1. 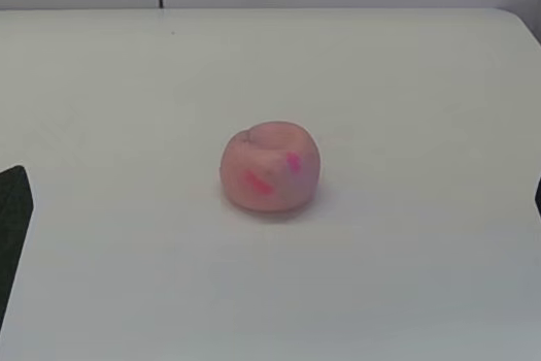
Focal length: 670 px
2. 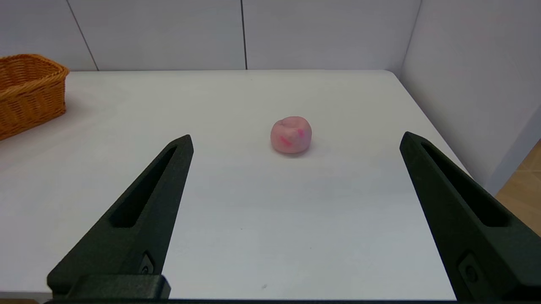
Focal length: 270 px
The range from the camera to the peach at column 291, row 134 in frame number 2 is 0.391 m.
